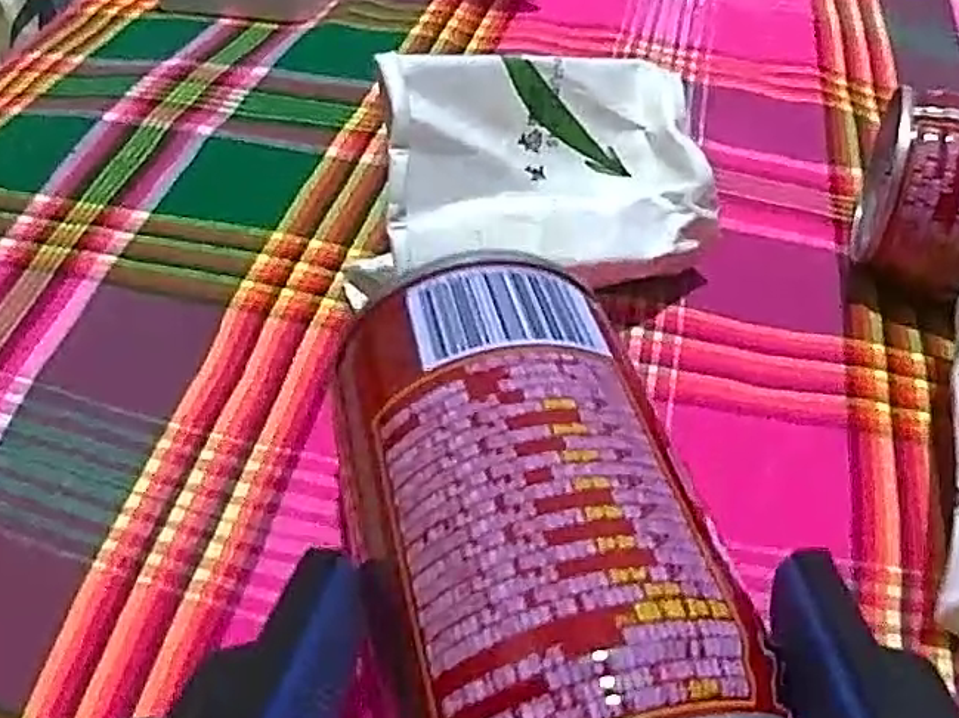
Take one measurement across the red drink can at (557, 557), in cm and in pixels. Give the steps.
Physical span ~ 4.2 cm
Edge pixels: (371, 616), (700, 513)
Apparent span = sqrt((700 - 371)**2 + (616 - 513)**2) = 345 px
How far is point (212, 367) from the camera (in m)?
0.188
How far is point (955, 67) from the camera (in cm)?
32.3
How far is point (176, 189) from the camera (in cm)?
23.0
